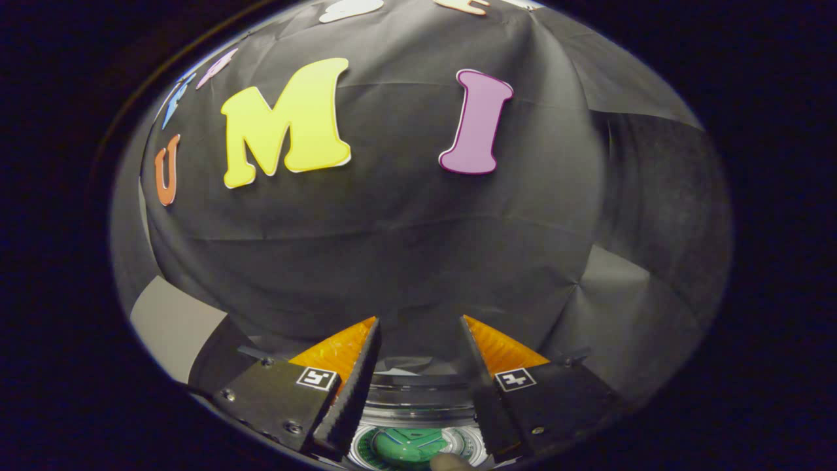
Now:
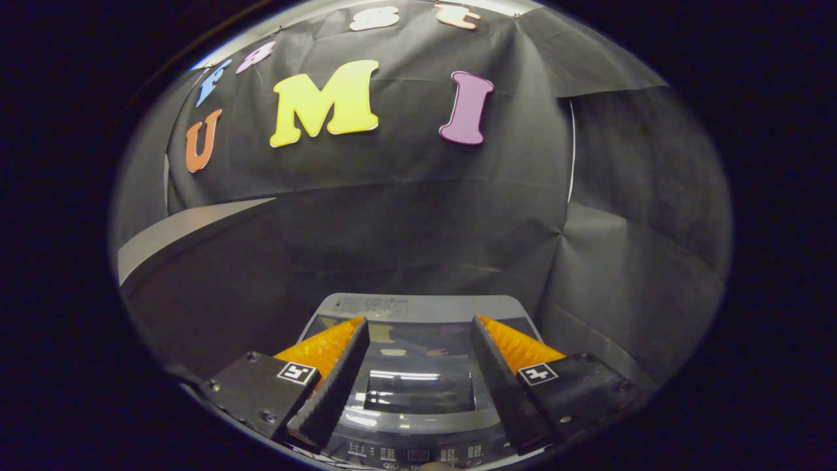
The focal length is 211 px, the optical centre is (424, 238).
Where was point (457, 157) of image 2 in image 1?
[462, 189]
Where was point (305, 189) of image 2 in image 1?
[276, 237]
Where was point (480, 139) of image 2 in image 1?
[492, 165]
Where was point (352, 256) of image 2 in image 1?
[341, 303]
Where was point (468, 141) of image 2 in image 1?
[476, 170]
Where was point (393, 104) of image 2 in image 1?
[372, 122]
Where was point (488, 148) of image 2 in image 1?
[502, 175]
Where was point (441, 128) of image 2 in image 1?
[440, 155]
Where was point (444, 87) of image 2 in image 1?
[446, 92]
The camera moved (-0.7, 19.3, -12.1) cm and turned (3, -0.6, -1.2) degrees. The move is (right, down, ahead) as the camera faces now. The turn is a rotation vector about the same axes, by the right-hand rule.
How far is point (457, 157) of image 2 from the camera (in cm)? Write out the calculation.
Same point in image 1: (462, 189)
Lens distortion: too large to triangulate
Depth by eye ≈ 61.6 cm
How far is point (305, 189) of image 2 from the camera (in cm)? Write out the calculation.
Same point in image 1: (276, 237)
Lens distortion: too large to triangulate
Depth by eye ≈ 57.8 cm
